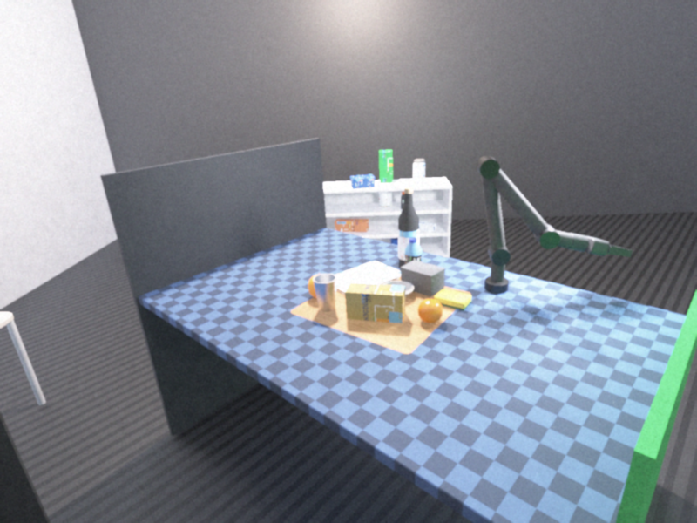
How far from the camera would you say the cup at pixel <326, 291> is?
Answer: About 131 cm.
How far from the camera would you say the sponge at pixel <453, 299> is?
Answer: About 133 cm.
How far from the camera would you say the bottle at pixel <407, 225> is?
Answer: About 154 cm.
